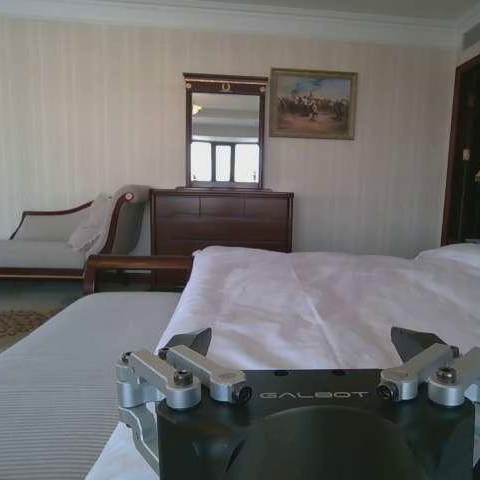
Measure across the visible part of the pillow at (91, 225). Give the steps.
Actual span ≈ 48.7 cm
Edge pixels: (75, 250), (110, 198)
Span in the image = √((110 - 75)² + (250 - 198)²) = 63 px
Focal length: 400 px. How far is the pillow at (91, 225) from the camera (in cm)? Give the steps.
Distance = focal length · actual span / span in the image = 400 · 48.7 / 63 = 309.2 cm
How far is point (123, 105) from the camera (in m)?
3.446
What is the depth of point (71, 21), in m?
3.305
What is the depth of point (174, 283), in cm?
316.4
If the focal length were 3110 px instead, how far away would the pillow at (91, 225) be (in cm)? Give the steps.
Distance = focal length · actual span / span in the image = 3110 · 48.7 / 63 = 2404.1 cm
